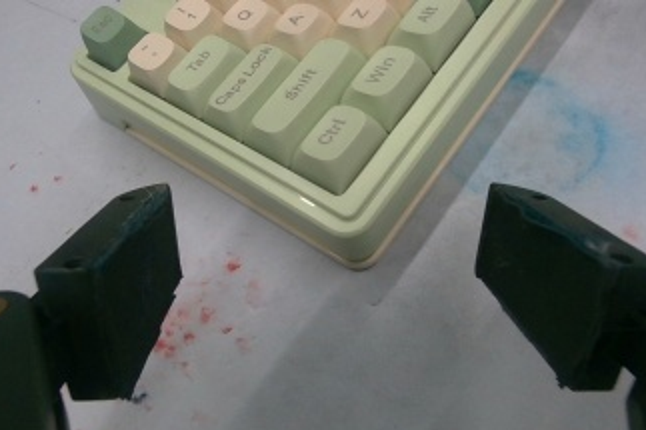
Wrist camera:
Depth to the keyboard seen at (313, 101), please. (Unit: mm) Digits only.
122

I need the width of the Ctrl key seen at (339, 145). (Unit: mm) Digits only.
22

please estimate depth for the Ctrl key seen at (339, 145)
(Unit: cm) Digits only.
11.4

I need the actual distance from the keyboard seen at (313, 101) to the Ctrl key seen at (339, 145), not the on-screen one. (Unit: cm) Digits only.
1.8

